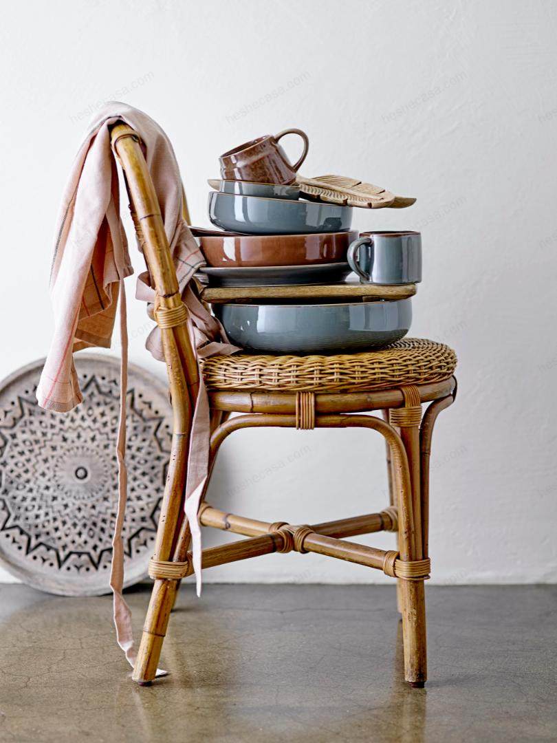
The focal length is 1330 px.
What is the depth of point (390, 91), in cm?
226.7
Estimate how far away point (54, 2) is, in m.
2.280
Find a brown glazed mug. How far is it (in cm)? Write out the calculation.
Pixel: (262, 160)
Edge pixels: (221, 168), (307, 151)
Size in the image = sqrt((307 - 221)^2 + (168 - 151)^2) = 88 px
True size ≈ 12.7 cm
Distance = focal length * true size / size in the image = 1330 * 12.7 / 88 = 191.9 cm
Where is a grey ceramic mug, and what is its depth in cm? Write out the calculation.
Pixel: (387, 257)
Edge pixels: (346, 256), (421, 258)
Size in the image = sqrt((421 - 346)^2 + (258 - 256)^2) = 75 px
True size ≈ 10.5 cm
Distance = focal length * true size / size in the image = 1330 * 10.5 / 75 = 186.2 cm
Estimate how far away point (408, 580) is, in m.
1.878
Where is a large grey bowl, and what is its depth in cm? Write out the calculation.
Pixel: (315, 325)
Edge pixels: (224, 327), (410, 322)
Size in the image = sqrt((410 - 224)^2 + (327 - 322)^2) = 186 px
True size ≈ 26.2 cm
Distance = focal length * true size / size in the image = 1330 * 26.2 / 186 = 187.3 cm
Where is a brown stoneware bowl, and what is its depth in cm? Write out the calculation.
Pixel: (276, 249)
Edge pixels: (203, 252), (356, 237)
Size in the image = sqrt((356 - 203)^2 + (252 - 237)^2) = 154 px
True size ≈ 22.0 cm
Distance = focal length * true size / size in the image = 1330 * 22.0 / 154 = 190.0 cm
